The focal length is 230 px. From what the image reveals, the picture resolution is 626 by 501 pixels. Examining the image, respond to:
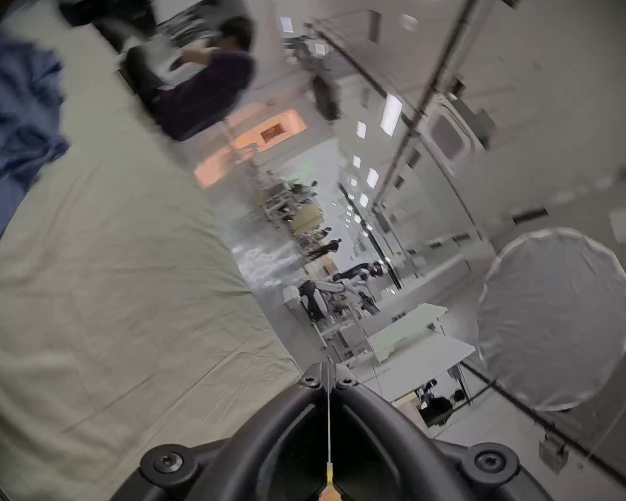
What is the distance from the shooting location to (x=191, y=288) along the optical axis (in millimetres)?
563

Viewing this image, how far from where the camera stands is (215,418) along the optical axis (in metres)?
0.39

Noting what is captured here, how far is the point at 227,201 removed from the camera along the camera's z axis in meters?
3.08

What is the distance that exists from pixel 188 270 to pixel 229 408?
1.234ft

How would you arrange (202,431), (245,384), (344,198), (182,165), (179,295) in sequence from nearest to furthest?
(202,431) → (179,295) → (245,384) → (182,165) → (344,198)

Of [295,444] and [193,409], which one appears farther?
[193,409]

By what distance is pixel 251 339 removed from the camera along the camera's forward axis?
82.8cm

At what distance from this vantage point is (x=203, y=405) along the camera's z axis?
1.268 feet

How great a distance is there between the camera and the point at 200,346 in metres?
0.49

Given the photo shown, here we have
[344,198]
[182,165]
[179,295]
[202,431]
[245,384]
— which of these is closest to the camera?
[202,431]

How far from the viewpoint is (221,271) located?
32.13 inches

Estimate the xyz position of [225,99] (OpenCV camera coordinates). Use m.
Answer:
(-0.379, -0.640, 0.819)

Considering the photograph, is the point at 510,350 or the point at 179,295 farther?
the point at 510,350

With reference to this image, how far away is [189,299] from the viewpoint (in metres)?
0.54

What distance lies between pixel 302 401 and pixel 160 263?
524mm

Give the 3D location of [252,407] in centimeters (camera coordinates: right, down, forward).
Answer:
(-18.7, 45.5, 56.8)

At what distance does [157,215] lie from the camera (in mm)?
508

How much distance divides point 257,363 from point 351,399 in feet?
2.67

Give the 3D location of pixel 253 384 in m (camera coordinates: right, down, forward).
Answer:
(-0.199, 0.428, 0.660)

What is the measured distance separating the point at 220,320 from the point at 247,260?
248.1 centimetres

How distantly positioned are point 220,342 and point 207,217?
49.6 centimetres

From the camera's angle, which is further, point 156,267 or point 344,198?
point 344,198

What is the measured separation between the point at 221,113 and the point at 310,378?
110.1 cm
